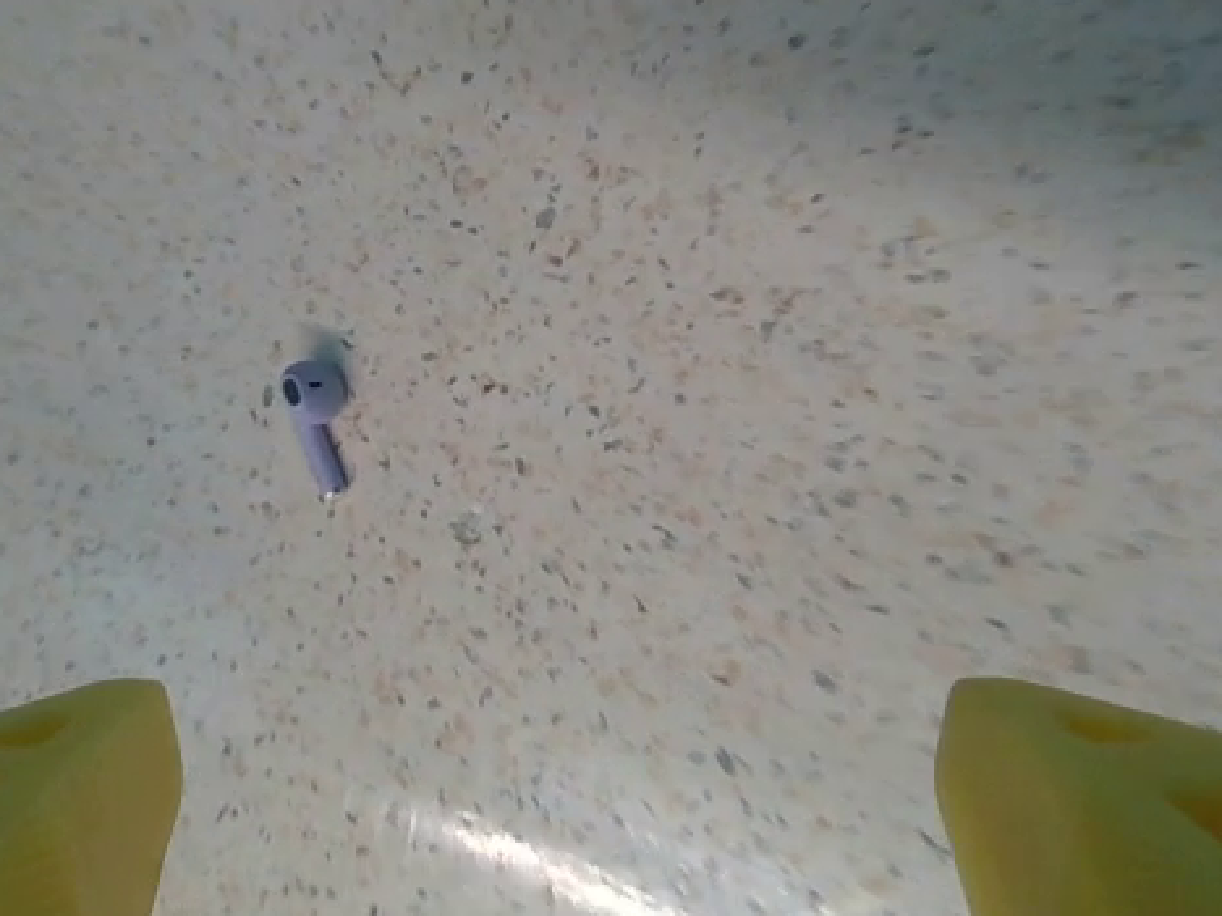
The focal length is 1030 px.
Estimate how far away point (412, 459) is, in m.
0.24
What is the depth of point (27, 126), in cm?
29.6
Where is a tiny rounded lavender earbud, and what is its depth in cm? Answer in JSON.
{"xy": [312, 386], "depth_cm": 23.7}
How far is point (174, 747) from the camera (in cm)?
9.5
